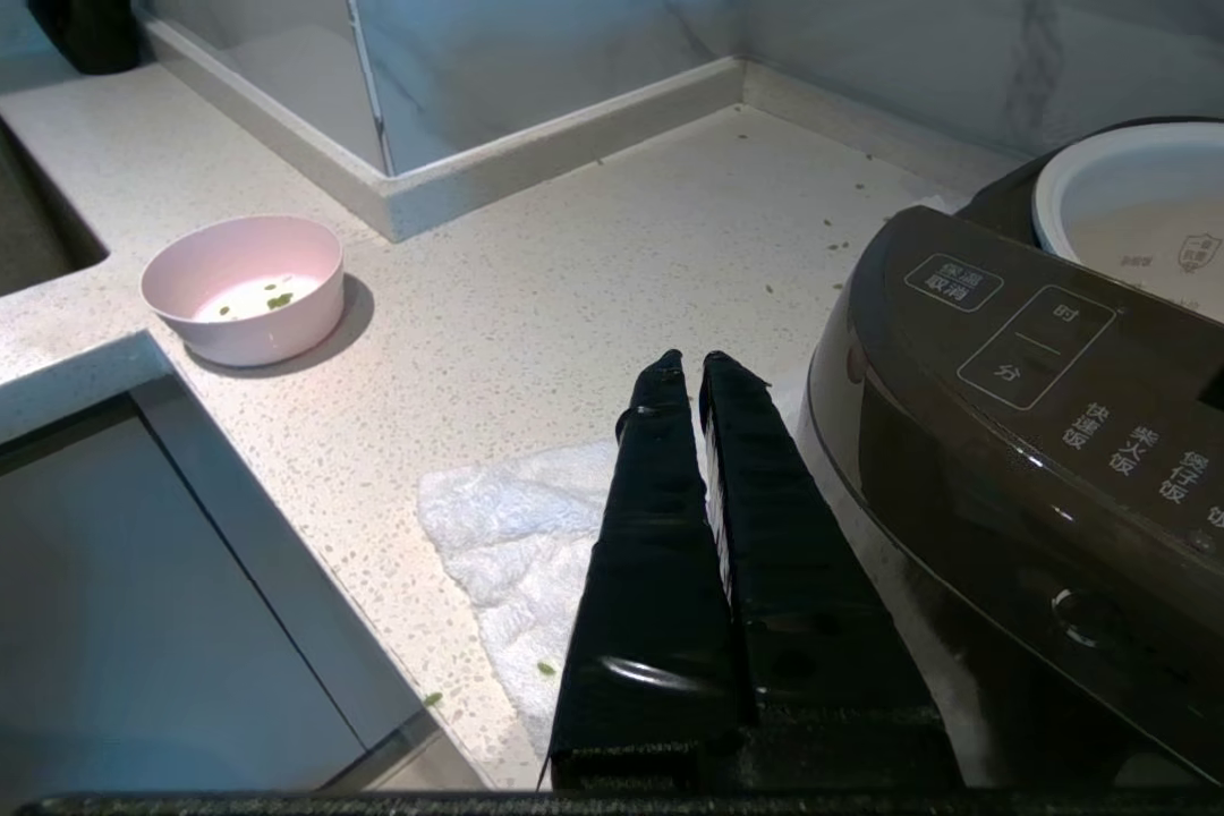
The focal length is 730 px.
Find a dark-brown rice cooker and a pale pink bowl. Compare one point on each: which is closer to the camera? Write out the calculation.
Dark-brown rice cooker: pixel (1108, 453), depth ~ 15.2 cm
Pale pink bowl: pixel (244, 285), depth ~ 49.7 cm
Depths: 15.2 < 49.7
Closer to the camera: dark-brown rice cooker
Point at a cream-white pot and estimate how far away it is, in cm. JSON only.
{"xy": [1199, 193], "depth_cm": 34.2}
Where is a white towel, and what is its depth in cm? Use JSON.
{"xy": [508, 533], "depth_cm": 35.1}
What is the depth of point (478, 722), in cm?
30.2
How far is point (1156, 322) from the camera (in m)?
0.175
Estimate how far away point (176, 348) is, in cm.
46.1
